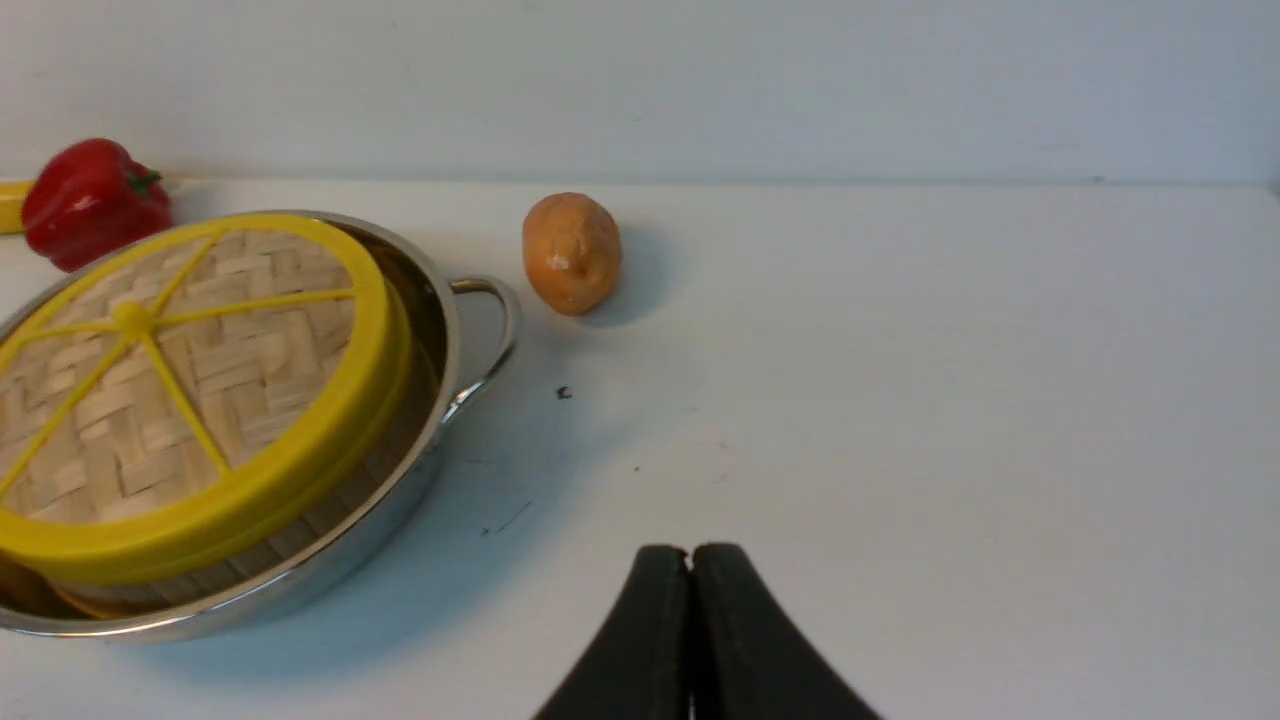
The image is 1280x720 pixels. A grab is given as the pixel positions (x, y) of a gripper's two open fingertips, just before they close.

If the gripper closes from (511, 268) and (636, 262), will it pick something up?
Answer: Yes

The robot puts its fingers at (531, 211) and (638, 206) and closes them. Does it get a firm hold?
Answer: No

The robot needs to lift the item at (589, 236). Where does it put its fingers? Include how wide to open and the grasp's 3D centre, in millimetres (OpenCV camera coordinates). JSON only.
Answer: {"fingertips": [[512, 264], [636, 255]], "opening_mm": 78, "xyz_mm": [-53, -73, 568]}

